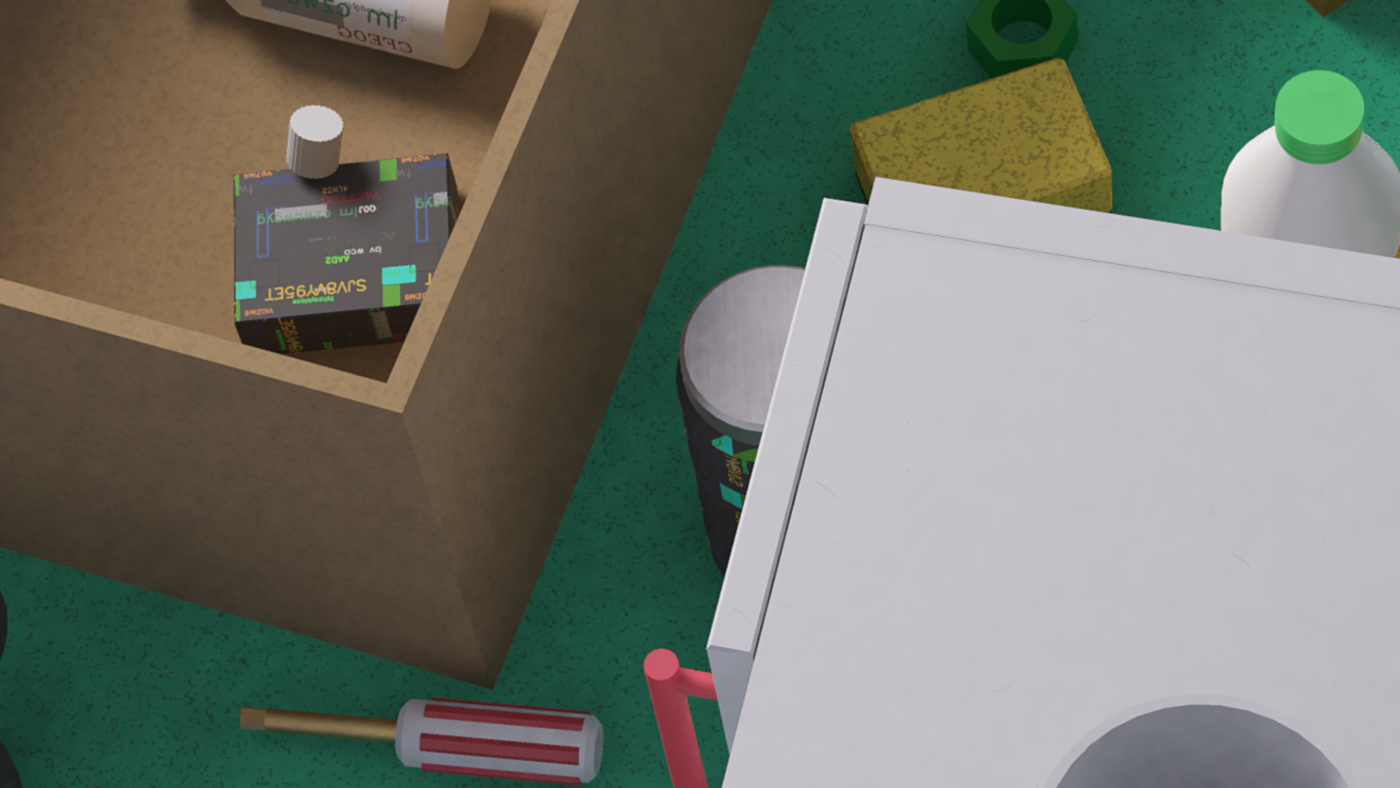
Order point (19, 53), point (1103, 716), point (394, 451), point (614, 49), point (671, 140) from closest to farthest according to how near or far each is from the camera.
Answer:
point (1103, 716)
point (394, 451)
point (614, 49)
point (671, 140)
point (19, 53)

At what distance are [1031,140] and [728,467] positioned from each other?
0.22 metres

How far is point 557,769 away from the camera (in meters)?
1.52

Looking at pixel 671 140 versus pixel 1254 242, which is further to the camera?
pixel 671 140

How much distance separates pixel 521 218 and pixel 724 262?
0.695 feet

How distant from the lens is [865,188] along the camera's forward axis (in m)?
1.63

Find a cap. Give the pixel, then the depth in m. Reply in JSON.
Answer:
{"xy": [314, 142], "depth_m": 1.618}

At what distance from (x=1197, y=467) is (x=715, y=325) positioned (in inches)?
10.48

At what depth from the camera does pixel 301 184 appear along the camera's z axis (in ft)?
5.37

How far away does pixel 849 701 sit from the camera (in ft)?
3.97

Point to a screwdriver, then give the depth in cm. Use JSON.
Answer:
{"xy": [464, 737], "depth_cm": 152.2}

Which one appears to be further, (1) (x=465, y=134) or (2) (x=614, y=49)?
(1) (x=465, y=134)

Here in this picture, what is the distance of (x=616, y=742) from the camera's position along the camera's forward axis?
1.54 metres

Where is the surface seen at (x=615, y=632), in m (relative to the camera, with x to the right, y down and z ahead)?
(-0.032, 0.090, 1.565)

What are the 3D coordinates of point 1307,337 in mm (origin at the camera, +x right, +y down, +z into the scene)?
(184, -17, 1254)

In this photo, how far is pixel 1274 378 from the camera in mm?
1248

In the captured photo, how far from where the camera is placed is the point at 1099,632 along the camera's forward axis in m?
1.21

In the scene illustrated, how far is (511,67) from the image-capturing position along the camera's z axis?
1688mm

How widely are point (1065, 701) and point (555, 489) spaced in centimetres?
40.3
